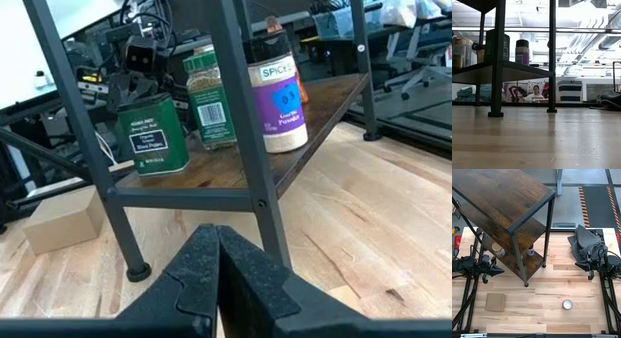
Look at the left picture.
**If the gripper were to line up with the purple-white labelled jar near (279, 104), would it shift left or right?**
Right

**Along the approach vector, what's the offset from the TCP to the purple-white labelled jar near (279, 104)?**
About 25.7 cm

